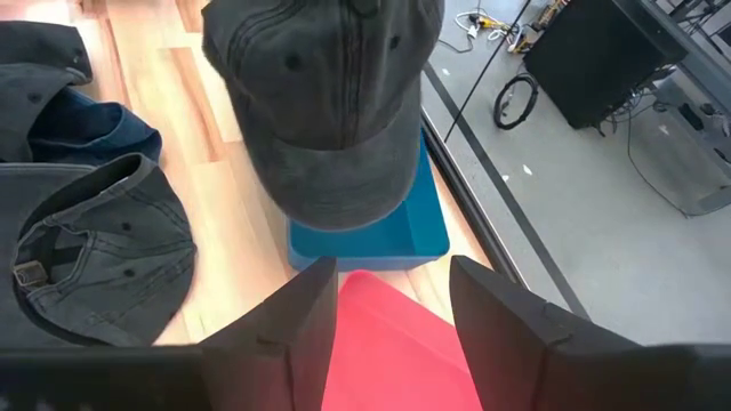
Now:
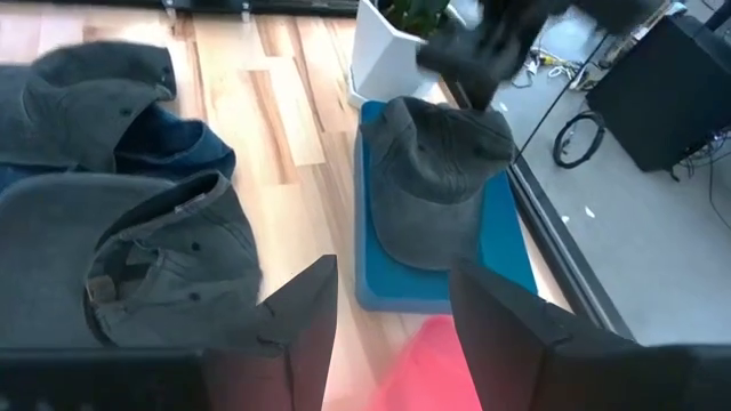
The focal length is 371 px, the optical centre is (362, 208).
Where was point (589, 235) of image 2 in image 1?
[527, 191]
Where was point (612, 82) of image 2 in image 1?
[545, 45]
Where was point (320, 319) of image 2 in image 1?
on the gripper
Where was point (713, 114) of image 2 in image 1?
[630, 73]
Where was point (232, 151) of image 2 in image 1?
[156, 131]
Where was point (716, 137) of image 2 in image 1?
[634, 94]
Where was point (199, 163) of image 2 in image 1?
[122, 146]
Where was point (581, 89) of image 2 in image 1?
[519, 52]
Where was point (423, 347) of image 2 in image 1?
[351, 300]
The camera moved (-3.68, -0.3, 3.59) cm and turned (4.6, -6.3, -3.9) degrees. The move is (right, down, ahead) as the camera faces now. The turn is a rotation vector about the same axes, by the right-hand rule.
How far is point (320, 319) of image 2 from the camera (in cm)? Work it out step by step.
Match in image 1: it moves with the camera, so can't triangulate
Depth ≈ 7.7 cm
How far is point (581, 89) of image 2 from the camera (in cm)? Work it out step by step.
Match in image 1: (519, 52)
Lens distortion: small
Corrected for the turn = (519, 52) rotated by (-4.6, 6.3, 3.9) degrees = (574, 91)
Parallax in x = 574 − 581 = -7 px, too small to triangulate
Depth ≈ 242.0 cm
